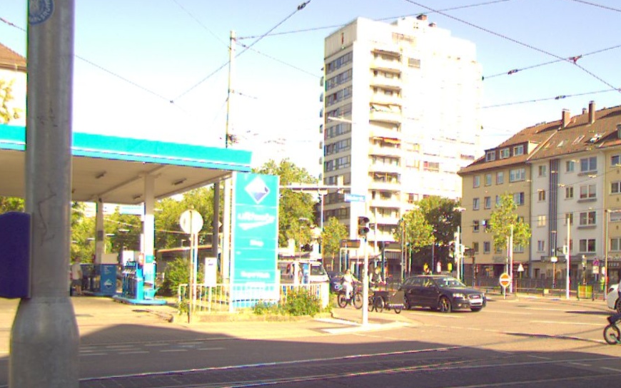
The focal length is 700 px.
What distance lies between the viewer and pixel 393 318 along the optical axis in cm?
1955

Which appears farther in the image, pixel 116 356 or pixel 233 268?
pixel 233 268

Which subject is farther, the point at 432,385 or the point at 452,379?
the point at 452,379

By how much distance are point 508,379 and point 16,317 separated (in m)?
12.9

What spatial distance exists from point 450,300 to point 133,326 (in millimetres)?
14287

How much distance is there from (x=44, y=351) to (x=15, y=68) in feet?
35.2

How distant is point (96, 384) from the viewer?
7811 mm

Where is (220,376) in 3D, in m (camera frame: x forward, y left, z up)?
(8.54, 1.10, -2.15)

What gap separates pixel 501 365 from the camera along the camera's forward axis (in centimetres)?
950

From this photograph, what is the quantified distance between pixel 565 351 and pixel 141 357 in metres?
6.71

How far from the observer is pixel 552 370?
30.0 ft

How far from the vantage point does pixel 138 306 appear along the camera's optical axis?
2177 centimetres

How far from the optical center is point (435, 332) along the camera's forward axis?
1480 cm

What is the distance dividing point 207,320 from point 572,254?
2472 inches

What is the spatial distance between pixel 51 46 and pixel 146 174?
81.6 ft

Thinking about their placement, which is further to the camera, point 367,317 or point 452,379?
point 367,317

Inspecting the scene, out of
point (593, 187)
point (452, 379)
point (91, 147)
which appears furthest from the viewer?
point (593, 187)

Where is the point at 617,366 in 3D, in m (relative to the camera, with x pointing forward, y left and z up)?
(9.43, -4.28, -2.32)

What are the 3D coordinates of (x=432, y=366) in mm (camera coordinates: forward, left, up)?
(9212, -1634, -2243)

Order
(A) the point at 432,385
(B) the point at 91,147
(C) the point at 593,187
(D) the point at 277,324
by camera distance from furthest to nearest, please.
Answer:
1. (C) the point at 593,187
2. (B) the point at 91,147
3. (D) the point at 277,324
4. (A) the point at 432,385

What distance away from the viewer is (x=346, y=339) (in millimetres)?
13511

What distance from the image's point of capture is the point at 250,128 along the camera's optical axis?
31062 millimetres

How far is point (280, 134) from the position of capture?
32.7 m
